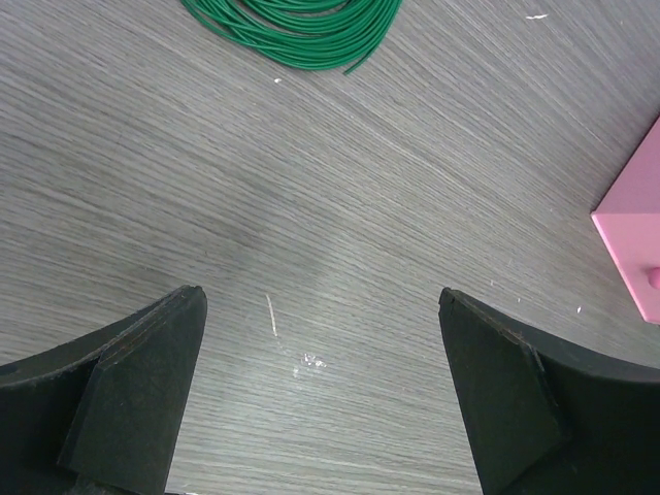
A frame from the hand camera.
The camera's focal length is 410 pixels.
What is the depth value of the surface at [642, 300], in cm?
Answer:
38.2 centimeters, roughly.
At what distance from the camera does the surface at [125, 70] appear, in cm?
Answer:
17.9 centimeters from the camera.
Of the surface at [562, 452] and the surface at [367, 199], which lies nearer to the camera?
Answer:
It looks like the surface at [562, 452] is nearer.
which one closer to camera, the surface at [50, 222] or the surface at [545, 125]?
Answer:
Should be the surface at [50, 222].
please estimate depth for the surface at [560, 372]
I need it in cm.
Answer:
I'd say 7.5 centimeters.
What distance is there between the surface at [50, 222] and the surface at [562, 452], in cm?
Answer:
Estimated: 19.5 centimeters.
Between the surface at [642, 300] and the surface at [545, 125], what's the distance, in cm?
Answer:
Estimated: 20.9 centimeters.
